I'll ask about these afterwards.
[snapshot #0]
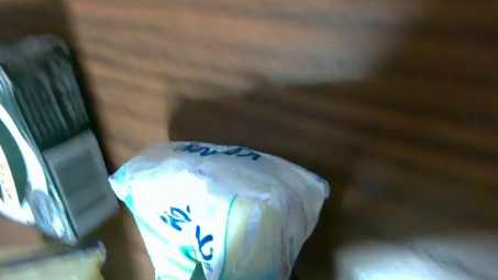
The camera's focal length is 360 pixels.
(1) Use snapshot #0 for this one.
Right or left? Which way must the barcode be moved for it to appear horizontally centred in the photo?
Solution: right
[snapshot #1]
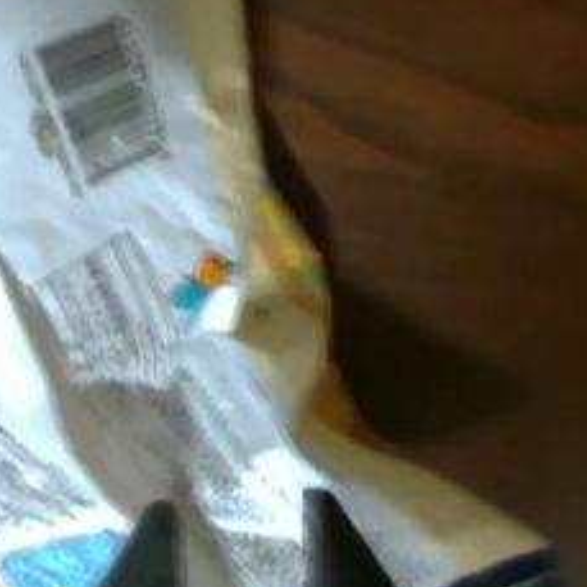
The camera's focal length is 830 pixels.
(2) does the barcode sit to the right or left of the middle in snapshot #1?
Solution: left
